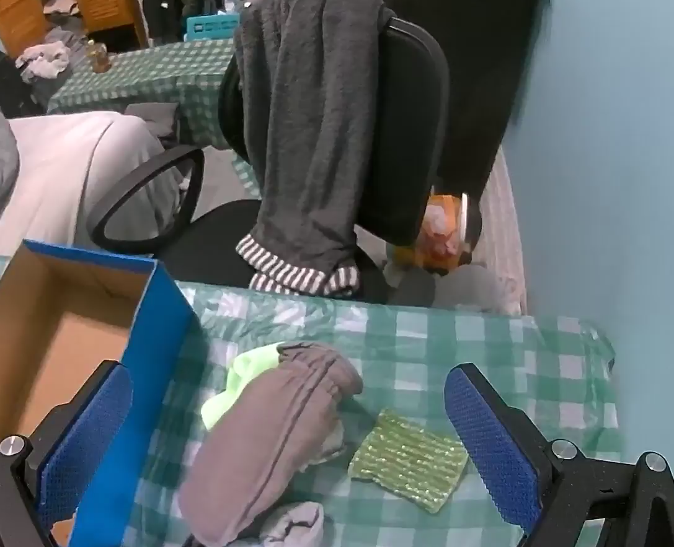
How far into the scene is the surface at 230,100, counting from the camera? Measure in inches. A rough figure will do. About 25 in
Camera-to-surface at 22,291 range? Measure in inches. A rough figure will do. About 14 in
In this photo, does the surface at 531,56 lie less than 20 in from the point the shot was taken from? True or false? False
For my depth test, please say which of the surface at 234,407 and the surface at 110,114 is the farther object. The surface at 110,114
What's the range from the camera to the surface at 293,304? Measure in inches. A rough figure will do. About 17 in
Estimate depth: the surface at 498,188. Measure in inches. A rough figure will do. About 41 in
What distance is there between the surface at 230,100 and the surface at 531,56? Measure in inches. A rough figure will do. About 28 in
